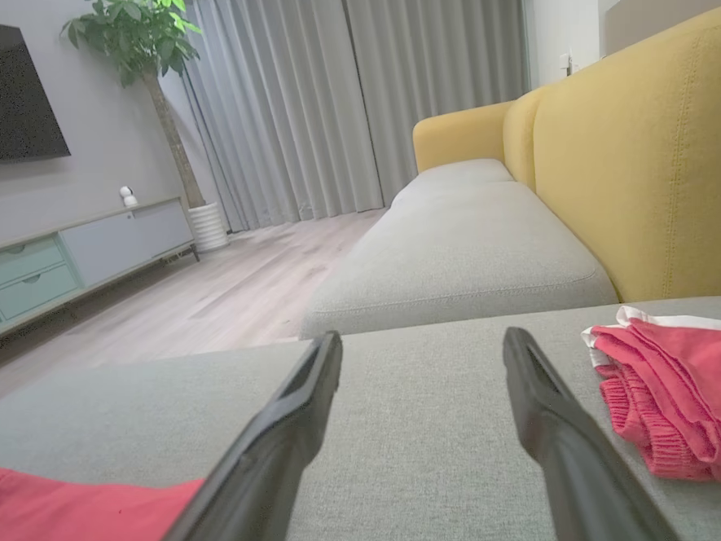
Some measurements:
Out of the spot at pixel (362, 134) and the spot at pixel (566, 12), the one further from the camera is the spot at pixel (362, 134).
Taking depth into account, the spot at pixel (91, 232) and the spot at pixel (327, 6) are 8.5ft apart.
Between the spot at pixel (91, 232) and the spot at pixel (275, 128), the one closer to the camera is the spot at pixel (91, 232).
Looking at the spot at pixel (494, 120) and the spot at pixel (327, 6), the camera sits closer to the spot at pixel (494, 120).
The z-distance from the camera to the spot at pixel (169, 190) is 12.1ft.
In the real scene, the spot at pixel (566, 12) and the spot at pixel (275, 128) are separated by 8.9ft, point to point.
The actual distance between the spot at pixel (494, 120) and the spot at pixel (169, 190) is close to 8.9ft.
